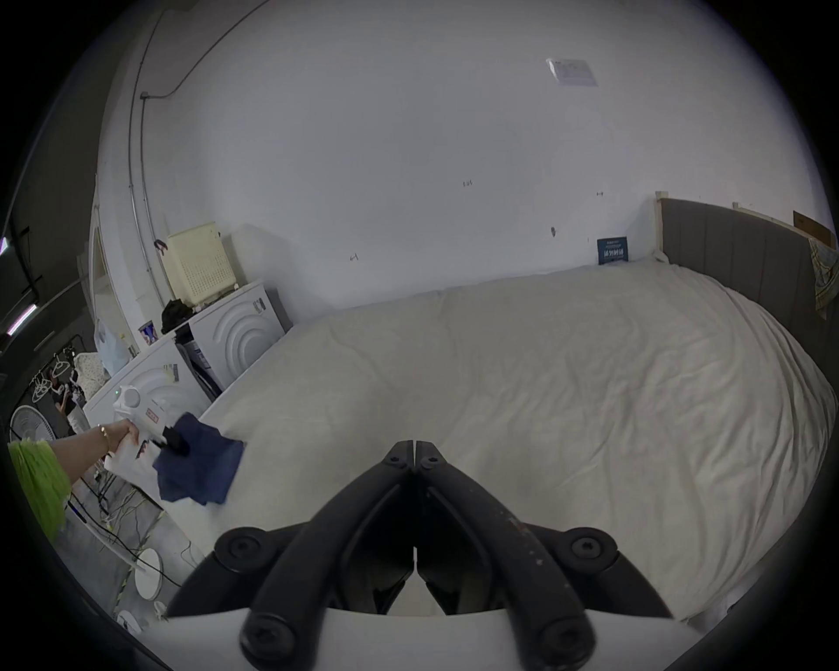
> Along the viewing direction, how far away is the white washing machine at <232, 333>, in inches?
About 40.9 inches.
